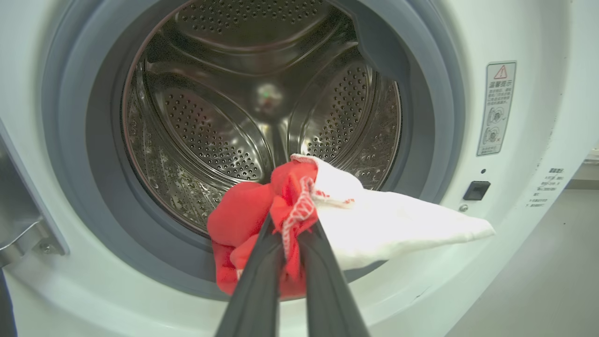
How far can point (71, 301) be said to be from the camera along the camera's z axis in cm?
22.4

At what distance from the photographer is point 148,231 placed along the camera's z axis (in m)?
0.239

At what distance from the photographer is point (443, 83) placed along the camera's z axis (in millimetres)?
167

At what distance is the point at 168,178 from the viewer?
0.466 m

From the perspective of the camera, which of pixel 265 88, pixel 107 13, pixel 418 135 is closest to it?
pixel 107 13

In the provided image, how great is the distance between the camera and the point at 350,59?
1.558ft

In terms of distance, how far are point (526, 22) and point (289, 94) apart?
0.399m

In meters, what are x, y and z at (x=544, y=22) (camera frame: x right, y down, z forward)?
(0.171, -0.112, 0.148)

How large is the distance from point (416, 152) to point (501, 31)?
107mm

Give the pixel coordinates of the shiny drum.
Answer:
(210, 121)

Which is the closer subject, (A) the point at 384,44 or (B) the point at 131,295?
(A) the point at 384,44

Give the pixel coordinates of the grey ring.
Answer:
(79, 154)

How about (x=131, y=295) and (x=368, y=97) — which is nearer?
(x=131, y=295)

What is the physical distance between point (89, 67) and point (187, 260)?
0.674 ft

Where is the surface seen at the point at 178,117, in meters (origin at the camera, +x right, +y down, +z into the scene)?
(-0.277, -0.146, 0.517)

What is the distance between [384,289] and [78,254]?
1.115 ft

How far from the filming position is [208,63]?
443mm

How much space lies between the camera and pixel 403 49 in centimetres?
15.9

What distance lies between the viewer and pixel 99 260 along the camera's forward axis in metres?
0.217
